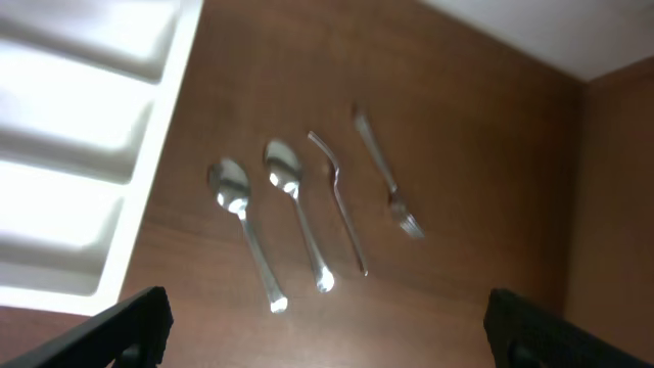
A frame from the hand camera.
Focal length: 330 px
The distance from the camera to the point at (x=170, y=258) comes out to thirty-five centimetres.
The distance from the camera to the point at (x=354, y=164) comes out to forty-three centimetres.
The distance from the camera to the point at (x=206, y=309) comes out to thirty-six centimetres.
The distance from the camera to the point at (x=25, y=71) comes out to thirty-three centimetres.
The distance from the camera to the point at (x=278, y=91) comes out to forty-one centimetres.
